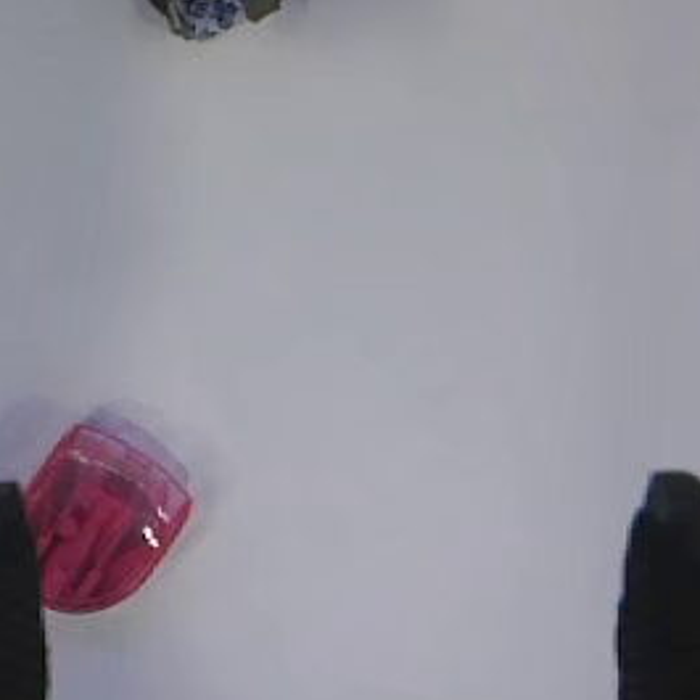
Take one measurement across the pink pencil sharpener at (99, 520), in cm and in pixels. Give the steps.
Physical size ≈ 3.8 cm
Edge pixels: (36, 470), (160, 569)
Size in pixels = sqrt((160 - 36)^2 + (569 - 470)^2) = 159 px
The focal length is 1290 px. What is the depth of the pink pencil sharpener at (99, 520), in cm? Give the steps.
Distance = focal length * physical size / size in pixels = 1290 * 3.8 / 159 = 30.8 cm
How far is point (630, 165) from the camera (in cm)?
32.6
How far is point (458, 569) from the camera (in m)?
0.330
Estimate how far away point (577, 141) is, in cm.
32.5
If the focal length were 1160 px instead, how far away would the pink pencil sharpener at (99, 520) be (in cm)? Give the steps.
Distance = focal length * physical size / size in pixels = 1160 * 3.8 / 159 = 27.7 cm
